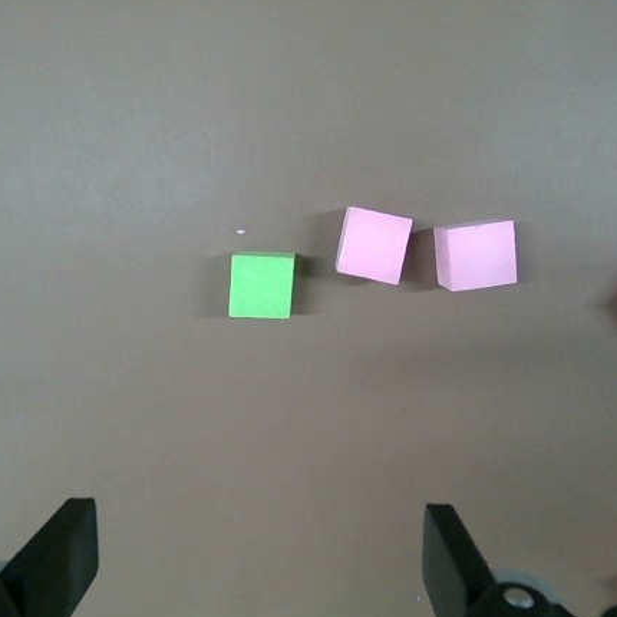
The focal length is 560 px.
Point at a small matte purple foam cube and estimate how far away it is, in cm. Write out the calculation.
Position in the image: (474, 251)
Edge pixels: (437, 259), (516, 253)
Span in the image = sqrt((516 - 437)^2 + (259 - 253)^2) = 79 px
True span ≈ 7.3 cm
Depth = focal length * true span / span in the image = 560 * 7.3 / 79 = 51.7 cm
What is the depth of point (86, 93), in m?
0.56
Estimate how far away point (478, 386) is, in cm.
61.4
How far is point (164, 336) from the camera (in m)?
0.61
